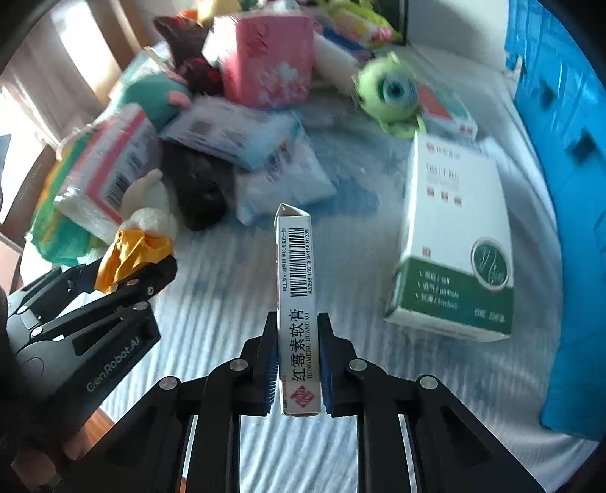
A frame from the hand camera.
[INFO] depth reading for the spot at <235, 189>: 167 mm
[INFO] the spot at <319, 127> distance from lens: 198 mm
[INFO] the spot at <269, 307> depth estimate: 136 mm
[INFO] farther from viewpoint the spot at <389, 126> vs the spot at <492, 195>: the spot at <389, 126>
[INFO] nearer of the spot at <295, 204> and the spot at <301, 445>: the spot at <301, 445>
